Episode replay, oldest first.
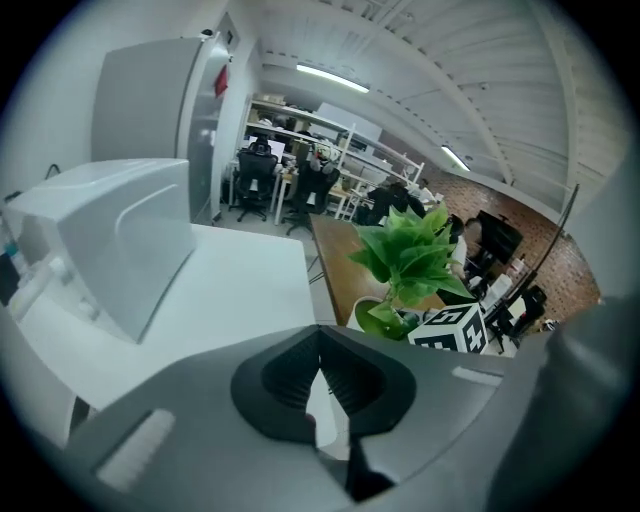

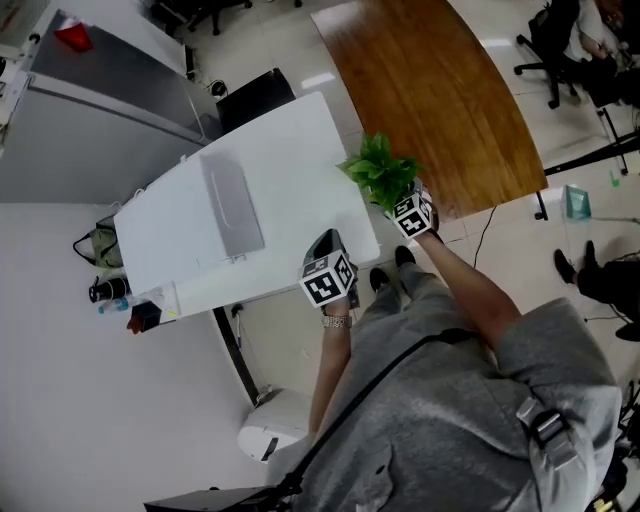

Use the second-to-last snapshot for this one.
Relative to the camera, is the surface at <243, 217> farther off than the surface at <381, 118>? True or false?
False
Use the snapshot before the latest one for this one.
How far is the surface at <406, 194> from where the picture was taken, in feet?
That's 6.9 feet.
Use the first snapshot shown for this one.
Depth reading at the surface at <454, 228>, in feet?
I'd say 3.9 feet.
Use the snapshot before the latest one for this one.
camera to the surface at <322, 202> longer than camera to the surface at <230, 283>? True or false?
True
